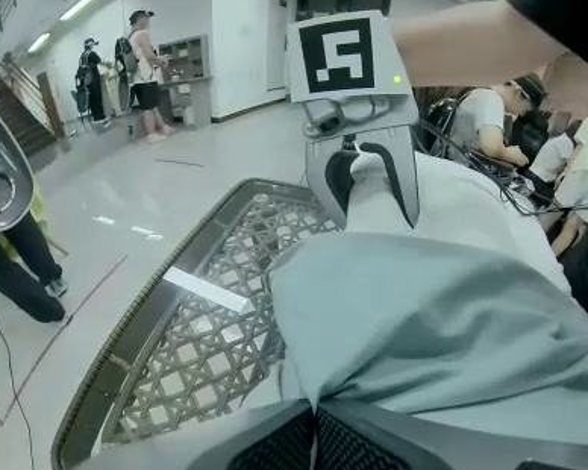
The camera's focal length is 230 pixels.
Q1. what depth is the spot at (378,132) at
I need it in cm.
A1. 19.9 centimeters

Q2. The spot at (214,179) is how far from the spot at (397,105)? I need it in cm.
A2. 202.3 centimeters

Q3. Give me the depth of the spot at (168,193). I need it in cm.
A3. 183.7 centimeters

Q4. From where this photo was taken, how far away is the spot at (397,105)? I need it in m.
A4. 0.179 meters

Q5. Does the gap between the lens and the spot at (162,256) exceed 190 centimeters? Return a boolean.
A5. false

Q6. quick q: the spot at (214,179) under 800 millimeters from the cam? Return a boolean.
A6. false

